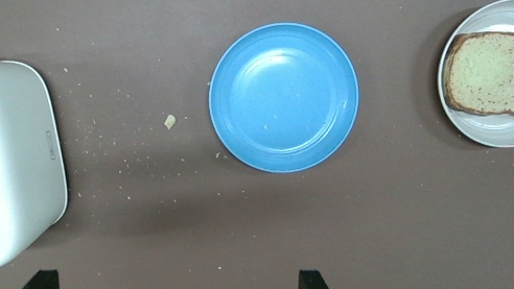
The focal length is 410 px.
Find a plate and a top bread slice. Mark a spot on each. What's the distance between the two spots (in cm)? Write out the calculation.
Plate: at (282, 85), depth ≈ 54.5 cm
Top bread slice: at (489, 78), depth ≈ 53.6 cm
Difference across the image ≈ 27.6 cm
Depth difference = 54.5 − 53.6 = 0.9 cm
Straight-line distance = √(difference across the image² + depth difference²) = √(27.6² + 0.9²) = 27.6 cm
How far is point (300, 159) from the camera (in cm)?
55.5
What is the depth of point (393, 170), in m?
0.573
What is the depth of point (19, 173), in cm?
42.6
